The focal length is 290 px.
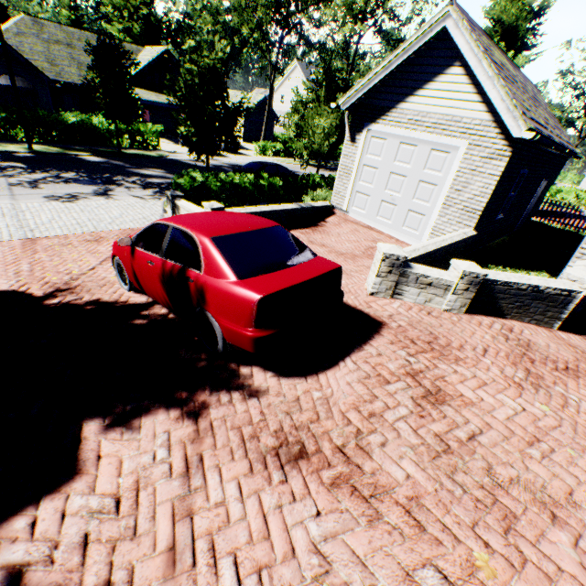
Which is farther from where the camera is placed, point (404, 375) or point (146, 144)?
point (146, 144)

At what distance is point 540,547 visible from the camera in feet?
7.78

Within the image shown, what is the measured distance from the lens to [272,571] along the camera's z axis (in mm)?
2010

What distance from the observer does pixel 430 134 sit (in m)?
8.71

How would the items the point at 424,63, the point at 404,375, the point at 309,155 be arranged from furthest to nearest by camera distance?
the point at 309,155 → the point at 424,63 → the point at 404,375

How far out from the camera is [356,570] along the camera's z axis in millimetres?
2062

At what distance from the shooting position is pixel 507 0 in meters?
16.7

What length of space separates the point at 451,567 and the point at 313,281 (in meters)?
2.79

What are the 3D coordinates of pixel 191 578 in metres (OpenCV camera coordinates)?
(-0.68, 1.92, 1.98)

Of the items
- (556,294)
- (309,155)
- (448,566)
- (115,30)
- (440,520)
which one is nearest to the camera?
(448,566)

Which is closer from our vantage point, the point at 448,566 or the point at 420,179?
the point at 448,566

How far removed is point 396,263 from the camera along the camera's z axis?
5.16m

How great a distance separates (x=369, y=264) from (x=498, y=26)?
21187 mm

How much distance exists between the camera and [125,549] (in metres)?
2.10

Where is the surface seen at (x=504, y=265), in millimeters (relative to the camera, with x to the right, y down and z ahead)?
(6607, -846, 9172)

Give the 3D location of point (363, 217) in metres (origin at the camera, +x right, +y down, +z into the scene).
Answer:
(2.63, -2.84, 11.01)

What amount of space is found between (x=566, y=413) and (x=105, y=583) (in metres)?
5.01

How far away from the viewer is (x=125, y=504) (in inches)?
93.0

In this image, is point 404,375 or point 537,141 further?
point 537,141

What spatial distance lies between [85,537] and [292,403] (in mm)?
1971

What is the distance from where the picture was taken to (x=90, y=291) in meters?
5.66

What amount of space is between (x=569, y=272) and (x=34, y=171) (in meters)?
20.2

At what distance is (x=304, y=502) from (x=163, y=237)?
12.6 feet
